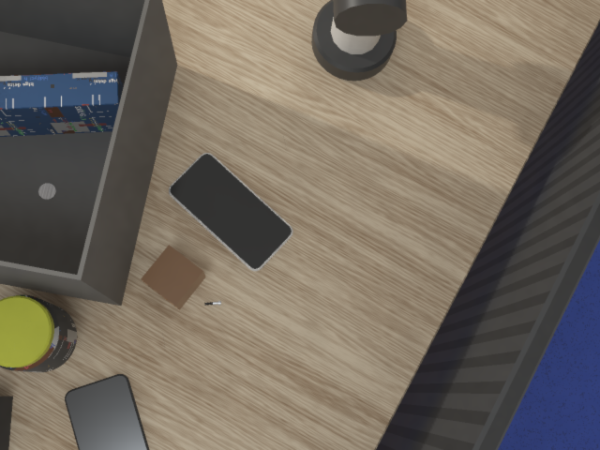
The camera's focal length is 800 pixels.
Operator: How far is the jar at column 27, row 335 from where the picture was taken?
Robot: 805 millimetres
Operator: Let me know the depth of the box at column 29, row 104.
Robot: 869 millimetres
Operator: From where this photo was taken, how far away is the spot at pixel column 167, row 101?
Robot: 966 millimetres
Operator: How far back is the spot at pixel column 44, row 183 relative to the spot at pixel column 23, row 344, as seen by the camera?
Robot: 143 millimetres
